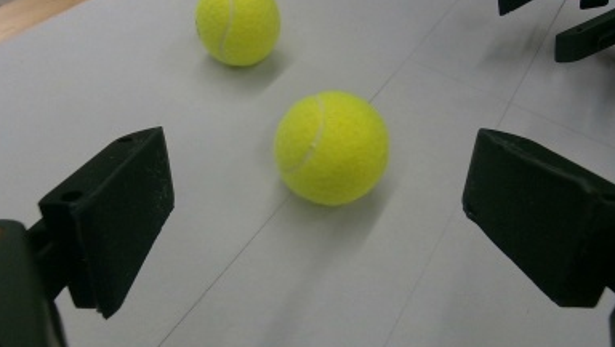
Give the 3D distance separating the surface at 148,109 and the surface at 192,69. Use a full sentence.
The actual distance between the surface at 148,109 and the surface at 192,69 is close to 55 millimetres.
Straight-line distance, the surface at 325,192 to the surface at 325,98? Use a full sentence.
As the crow flies, the surface at 325,192 to the surface at 325,98 is 51 millimetres.
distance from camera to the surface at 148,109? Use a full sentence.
Looking through the camera, the surface at 148,109 is about 260 millimetres away.
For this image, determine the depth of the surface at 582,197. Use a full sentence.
From where the picture was taken, the surface at 582,197 is about 67 millimetres away.
